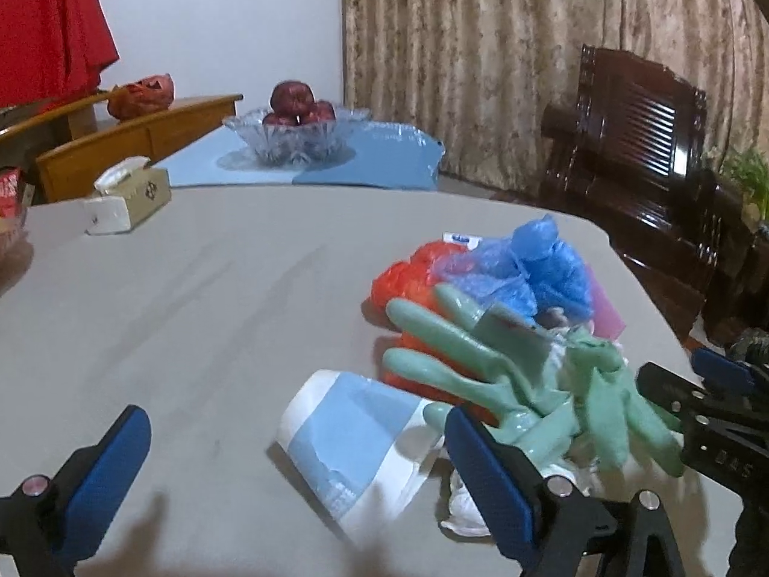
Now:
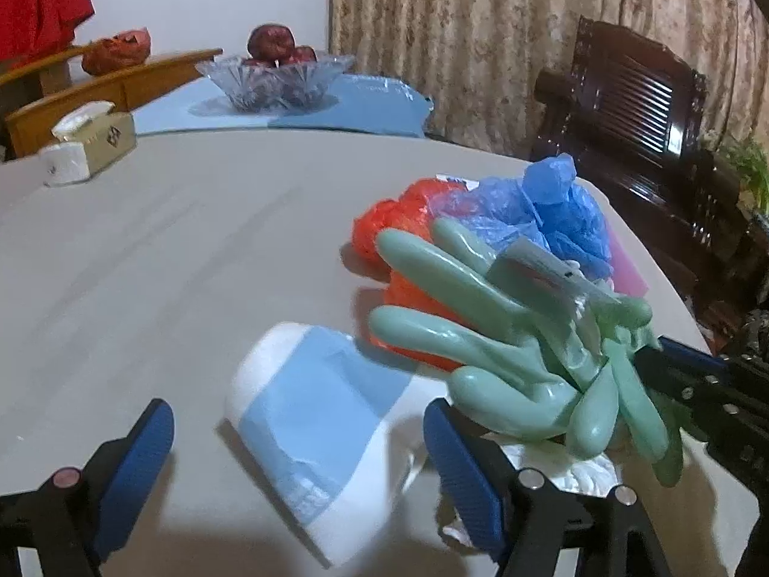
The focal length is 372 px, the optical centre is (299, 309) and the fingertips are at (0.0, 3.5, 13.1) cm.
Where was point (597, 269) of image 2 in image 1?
[579, 312]
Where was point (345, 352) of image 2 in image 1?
[366, 390]
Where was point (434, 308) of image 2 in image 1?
[432, 354]
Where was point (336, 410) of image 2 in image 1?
[359, 432]
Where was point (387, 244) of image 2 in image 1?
[396, 310]
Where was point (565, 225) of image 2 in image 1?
[549, 277]
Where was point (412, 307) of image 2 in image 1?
[417, 355]
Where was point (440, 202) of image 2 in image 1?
[442, 263]
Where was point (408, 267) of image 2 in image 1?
[411, 328]
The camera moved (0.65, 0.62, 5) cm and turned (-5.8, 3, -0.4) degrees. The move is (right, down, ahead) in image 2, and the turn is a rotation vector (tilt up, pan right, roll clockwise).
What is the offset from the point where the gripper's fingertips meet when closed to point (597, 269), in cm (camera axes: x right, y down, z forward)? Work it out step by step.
In image 1: (579, 312)
Lens distortion: too large to triangulate
Depth: about 17.1 cm
Right of the camera: about 18.1 cm
Down from the camera: about -2.4 cm
From the fingertips = (right, down, depth) - fingertips = (18.1, -2.4, 17.1) - (0.0, 3.5, 13.1) = (18.1, -5.9, 4.0) cm
Between the fingers? no
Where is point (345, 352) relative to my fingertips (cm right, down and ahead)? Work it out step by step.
In image 1: (366, 390)
Lens distortion: small
With the camera's turn undone = (366, 390) rotated by (5.8, -3, 0.4) degrees = (345, 351)
Parallax in y = 351 - 352 = -1 px, too small to triangulate
Depth: about 13.9 cm
Right of the camera = (x - centre x) * depth / focal length = (345 - 299) * 13.9 / 372 = 1.7 cm
Down from the camera = (y - centre y) * depth / focal length = (352 - 309) * 13.9 / 372 = 1.6 cm
From the fingertips = (right, down, depth) - fingertips = (1.7, 1.6, 13.9) - (0.0, 3.5, 13.1) = (1.7, -1.9, 0.8) cm
Between the fingers? maybe
